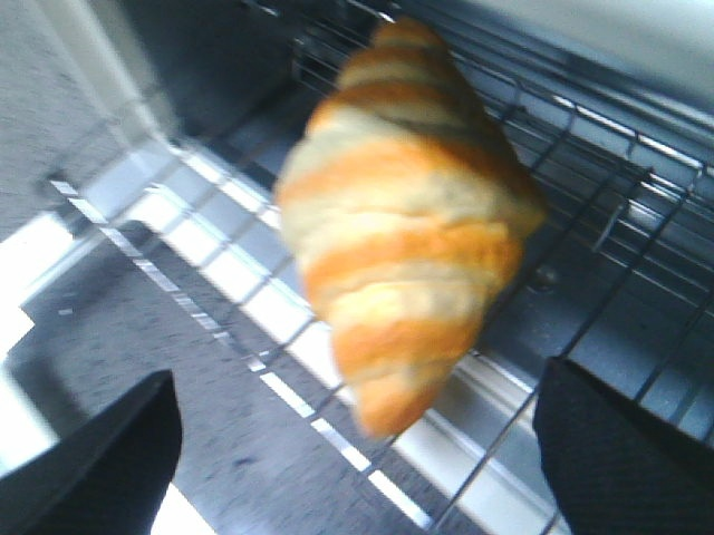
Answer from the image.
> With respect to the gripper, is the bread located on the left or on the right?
right
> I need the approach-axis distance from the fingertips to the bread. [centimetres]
5.6
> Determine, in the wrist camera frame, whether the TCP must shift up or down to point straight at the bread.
up
